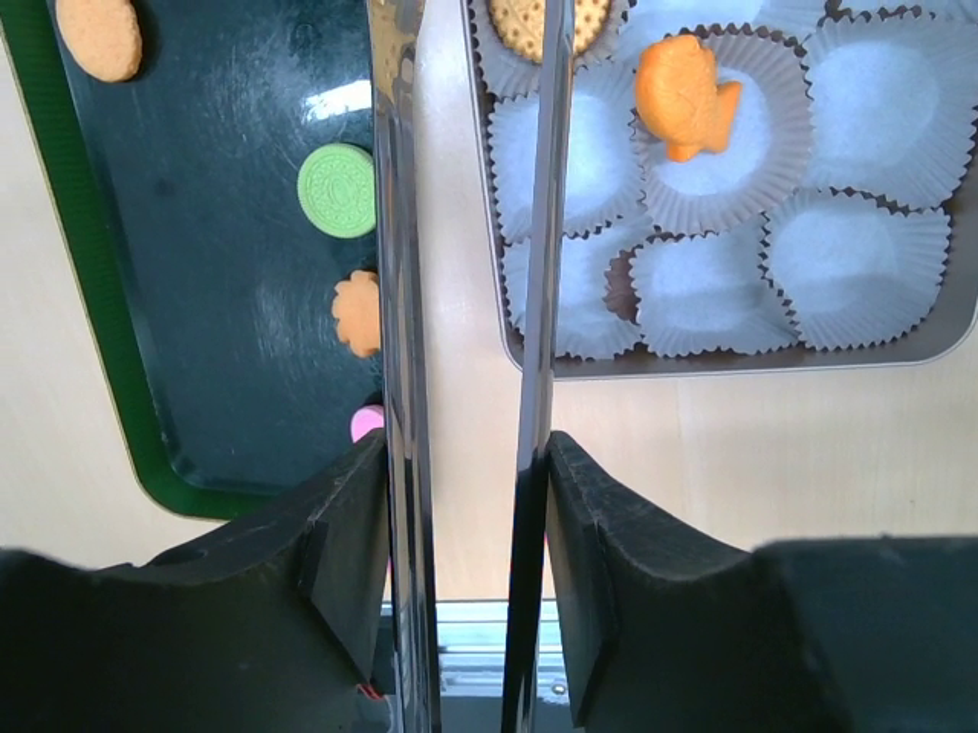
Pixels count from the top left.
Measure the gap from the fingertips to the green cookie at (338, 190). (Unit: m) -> 0.181
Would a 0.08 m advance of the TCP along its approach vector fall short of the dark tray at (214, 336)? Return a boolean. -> true
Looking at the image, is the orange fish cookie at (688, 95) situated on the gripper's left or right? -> right
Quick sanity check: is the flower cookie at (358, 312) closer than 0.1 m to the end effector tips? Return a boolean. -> false
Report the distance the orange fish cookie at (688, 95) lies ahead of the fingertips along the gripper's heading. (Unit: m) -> 0.137
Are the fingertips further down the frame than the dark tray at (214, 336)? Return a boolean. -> true
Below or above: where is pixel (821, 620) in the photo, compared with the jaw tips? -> below
